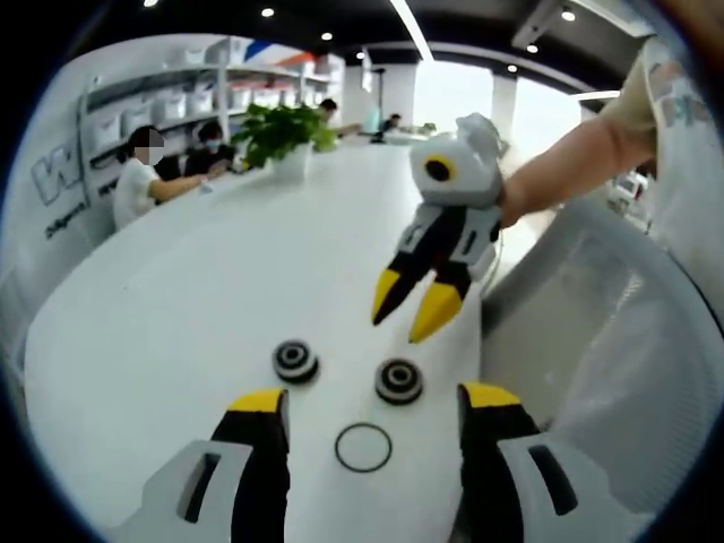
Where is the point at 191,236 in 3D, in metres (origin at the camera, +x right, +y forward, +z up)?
(-0.417, 0.448, 0.098)

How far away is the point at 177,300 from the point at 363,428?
321 mm

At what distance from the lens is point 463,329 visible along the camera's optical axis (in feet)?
0.83

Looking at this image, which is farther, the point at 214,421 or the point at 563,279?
the point at 563,279

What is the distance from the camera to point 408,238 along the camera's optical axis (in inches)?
8.72

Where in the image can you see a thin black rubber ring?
[364, 449]

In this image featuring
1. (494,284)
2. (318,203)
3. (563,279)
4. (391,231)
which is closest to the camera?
(563,279)

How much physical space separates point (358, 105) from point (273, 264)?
5.47m

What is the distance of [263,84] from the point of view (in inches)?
89.24

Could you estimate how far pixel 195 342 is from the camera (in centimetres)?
22.5

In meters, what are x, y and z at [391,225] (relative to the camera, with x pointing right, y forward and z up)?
(0.045, 0.463, 0.104)

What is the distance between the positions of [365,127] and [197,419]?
86.67 inches

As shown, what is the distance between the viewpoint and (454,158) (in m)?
0.16

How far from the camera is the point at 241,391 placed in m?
0.19

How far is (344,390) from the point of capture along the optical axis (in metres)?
0.20

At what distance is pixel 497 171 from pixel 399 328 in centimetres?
18.7

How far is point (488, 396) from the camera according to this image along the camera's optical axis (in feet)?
0.29

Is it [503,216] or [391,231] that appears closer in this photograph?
[503,216]
